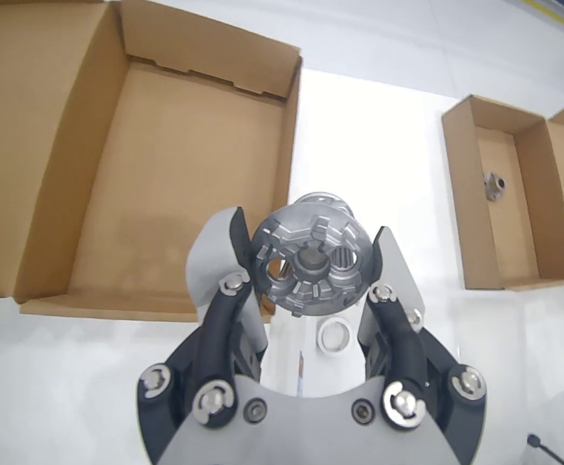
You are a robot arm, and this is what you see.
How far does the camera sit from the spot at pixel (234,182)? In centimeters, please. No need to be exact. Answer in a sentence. The z-distance from the camera to the spot at pixel (234,182) is 34 centimeters.
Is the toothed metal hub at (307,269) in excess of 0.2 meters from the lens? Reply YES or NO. NO.
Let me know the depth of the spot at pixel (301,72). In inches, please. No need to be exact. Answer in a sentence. In camera coordinates, the spot at pixel (301,72) has a depth of 12 inches.
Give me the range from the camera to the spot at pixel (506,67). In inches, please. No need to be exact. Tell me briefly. The spot at pixel (506,67) sits 54 inches from the camera.
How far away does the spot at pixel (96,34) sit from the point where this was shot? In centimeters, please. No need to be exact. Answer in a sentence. Along the camera's viewing axis, the spot at pixel (96,34) is 27 centimeters out.
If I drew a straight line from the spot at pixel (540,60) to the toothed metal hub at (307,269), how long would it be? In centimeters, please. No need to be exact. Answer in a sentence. The distance of the spot at pixel (540,60) from the toothed metal hub at (307,269) is about 253 centimeters.
